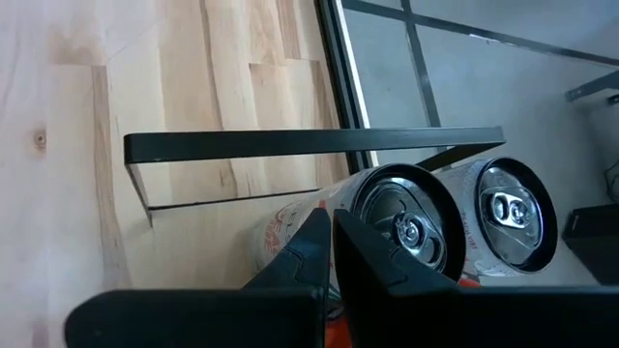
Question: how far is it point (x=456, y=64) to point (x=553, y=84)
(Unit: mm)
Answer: around 931 mm

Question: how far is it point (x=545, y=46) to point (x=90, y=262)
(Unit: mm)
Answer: around 2936 mm

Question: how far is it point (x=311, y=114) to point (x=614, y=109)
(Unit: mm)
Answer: around 3163 mm

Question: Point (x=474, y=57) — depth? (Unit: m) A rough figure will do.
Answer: around 1.89 m

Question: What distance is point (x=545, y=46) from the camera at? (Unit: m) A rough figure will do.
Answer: around 2.26 m

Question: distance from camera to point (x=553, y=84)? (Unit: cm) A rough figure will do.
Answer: around 217 cm

